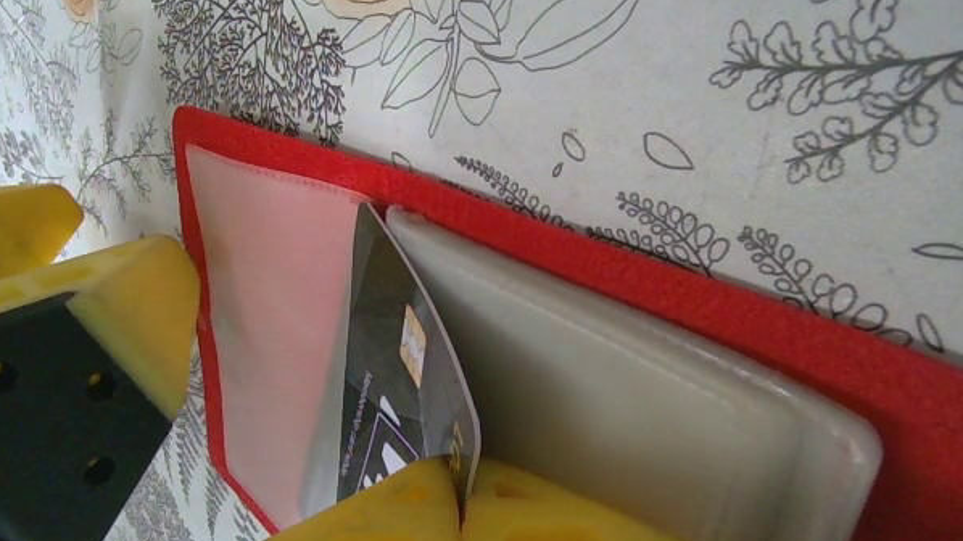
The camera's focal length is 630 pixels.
Is the dark credit card at x=390, y=375 inside 0.5 inches of the manipulator's finger tips? No.
